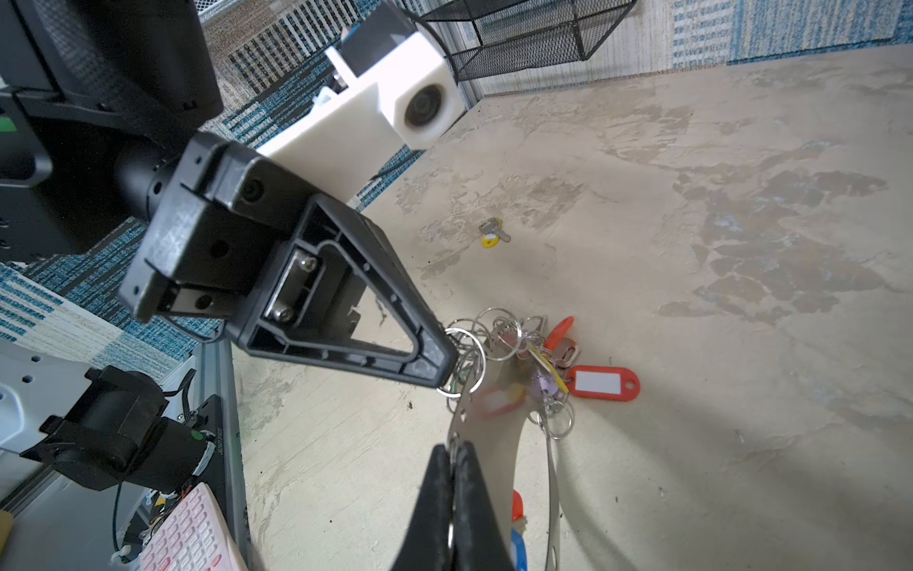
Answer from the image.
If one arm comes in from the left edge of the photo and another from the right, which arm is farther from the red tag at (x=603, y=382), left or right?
left

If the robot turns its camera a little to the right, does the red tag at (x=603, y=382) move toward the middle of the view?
yes

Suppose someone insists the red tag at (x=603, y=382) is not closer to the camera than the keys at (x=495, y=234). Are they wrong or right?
wrong

